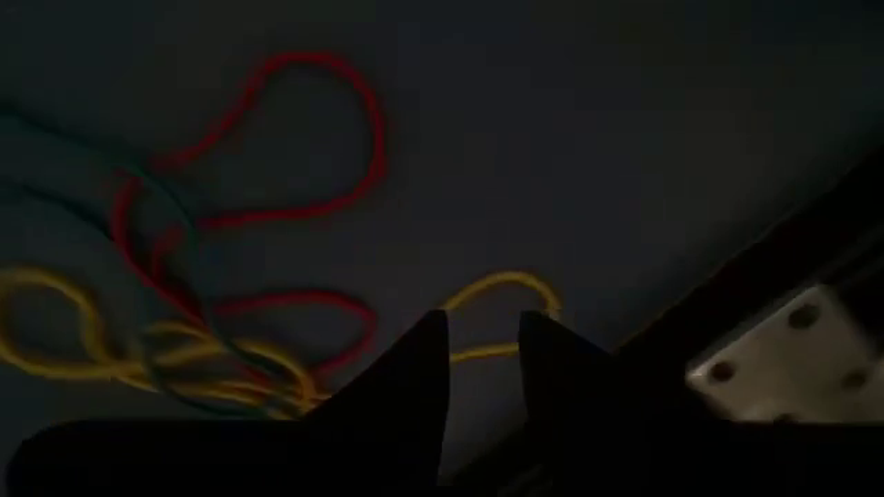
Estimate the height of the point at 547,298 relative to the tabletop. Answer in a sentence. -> Its height is 0in.
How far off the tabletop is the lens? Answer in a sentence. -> The camera is at 4in.
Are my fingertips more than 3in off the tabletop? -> no
